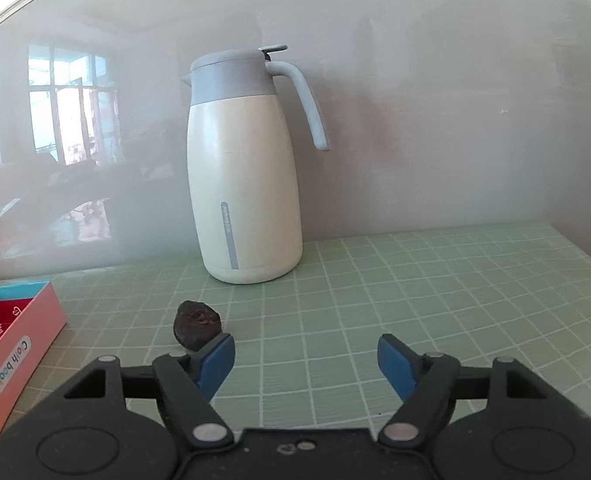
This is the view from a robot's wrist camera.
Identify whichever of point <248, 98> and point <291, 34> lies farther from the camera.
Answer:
point <291, 34>
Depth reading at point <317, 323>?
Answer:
~30.1 cm
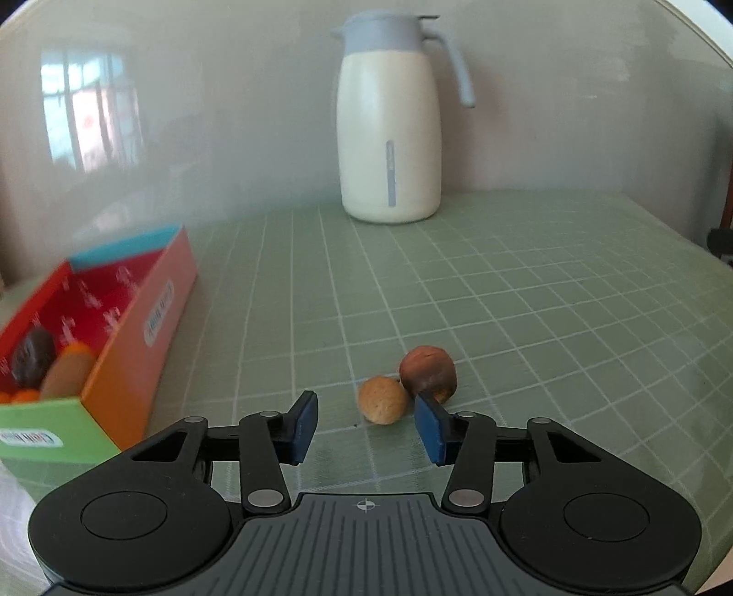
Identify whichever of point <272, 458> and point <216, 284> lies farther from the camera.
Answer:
point <216, 284>
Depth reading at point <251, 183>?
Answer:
~46.8 cm
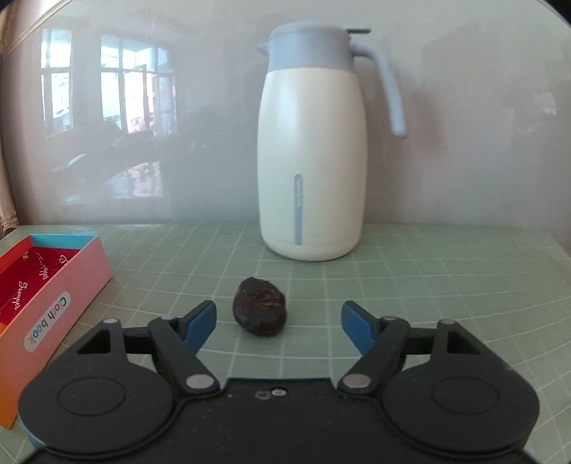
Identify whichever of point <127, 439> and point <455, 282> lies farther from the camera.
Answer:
point <455, 282>
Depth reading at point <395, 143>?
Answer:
~35.3 cm
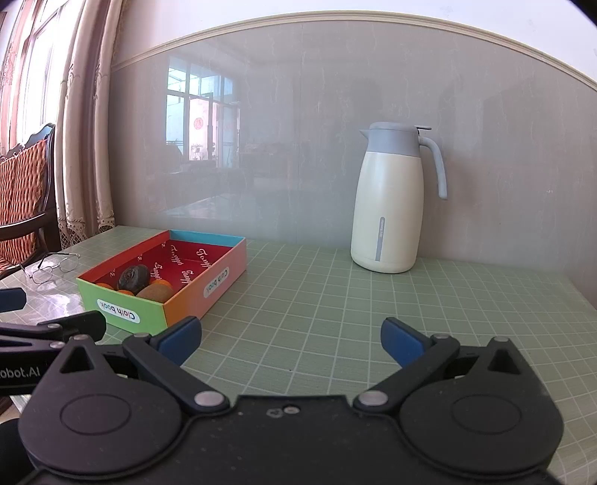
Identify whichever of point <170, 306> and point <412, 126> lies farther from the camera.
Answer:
point <412, 126>
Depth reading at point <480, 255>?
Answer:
~54.2 cm
